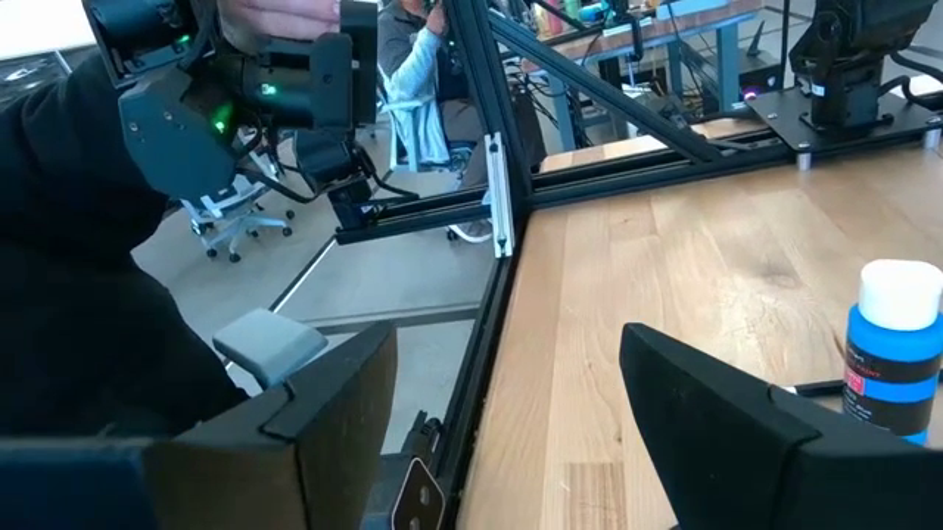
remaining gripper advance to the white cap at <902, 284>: 3.6 inches
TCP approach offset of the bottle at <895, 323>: 3.5 inches
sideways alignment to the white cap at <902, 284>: 6.9 inches to the right
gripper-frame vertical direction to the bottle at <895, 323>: down
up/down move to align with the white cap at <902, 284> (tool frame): 1.0 inches down
